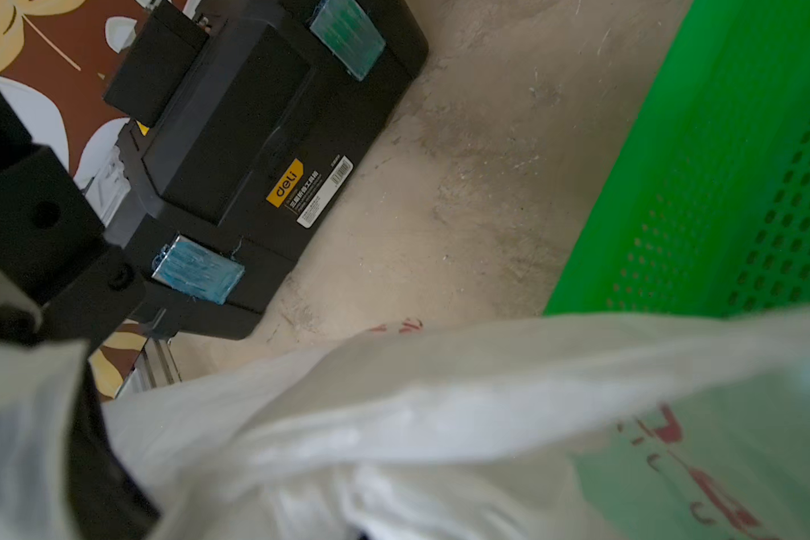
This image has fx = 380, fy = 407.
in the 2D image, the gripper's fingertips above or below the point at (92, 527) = above
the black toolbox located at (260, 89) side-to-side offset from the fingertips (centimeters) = left 9
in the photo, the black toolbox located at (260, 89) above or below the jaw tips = above
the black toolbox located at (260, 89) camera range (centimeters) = 34
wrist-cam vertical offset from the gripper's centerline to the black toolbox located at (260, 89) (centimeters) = up 3
